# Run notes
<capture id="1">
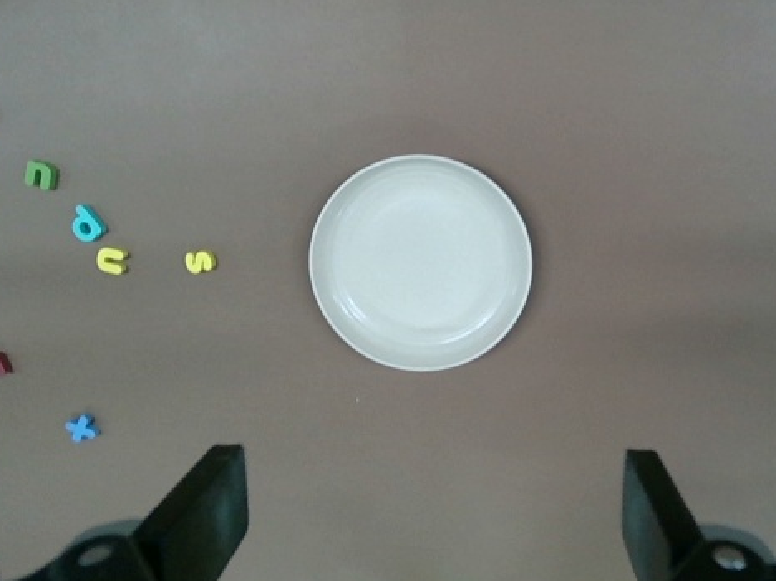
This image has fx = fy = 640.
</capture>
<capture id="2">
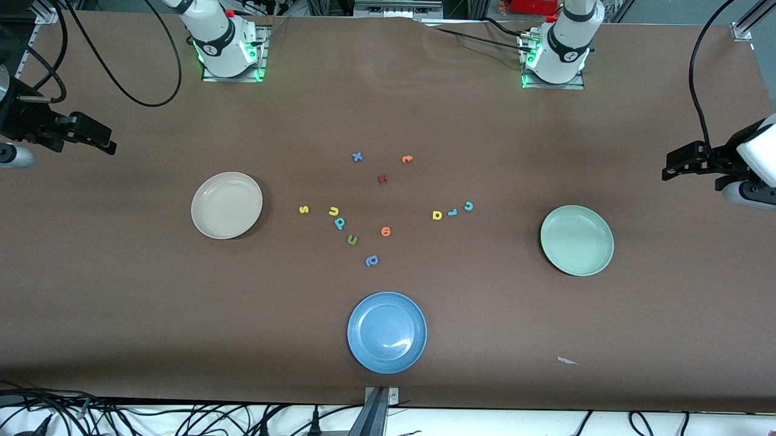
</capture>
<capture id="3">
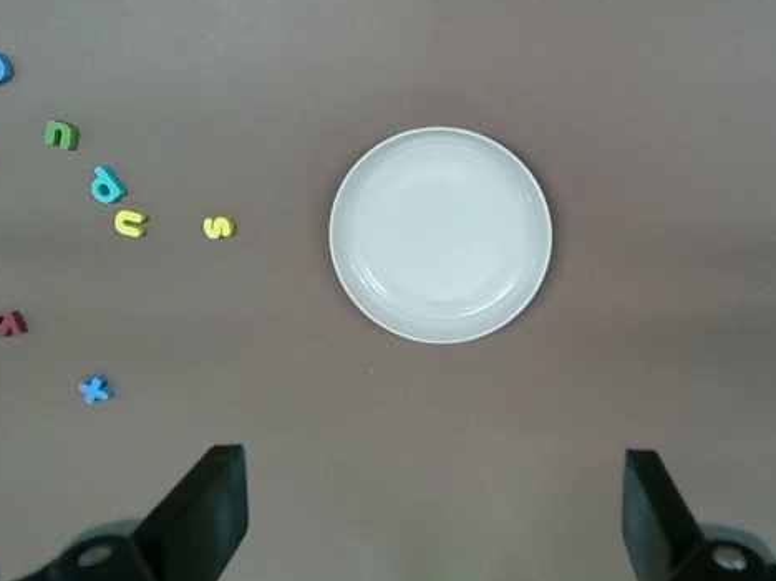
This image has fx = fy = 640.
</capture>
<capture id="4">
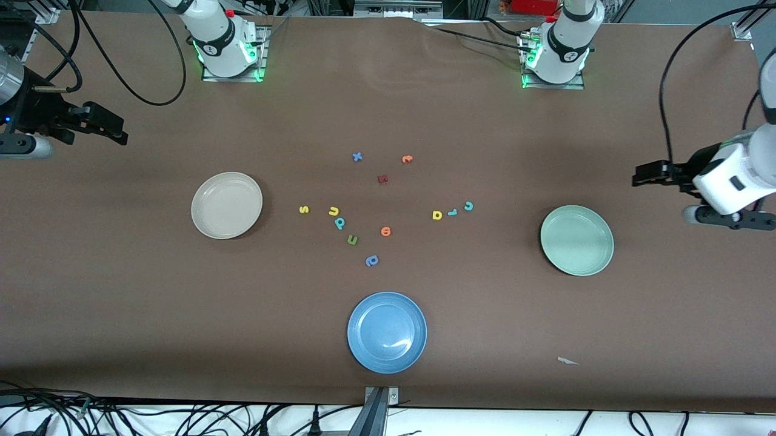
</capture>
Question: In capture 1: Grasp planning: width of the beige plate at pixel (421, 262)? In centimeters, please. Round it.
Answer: 20

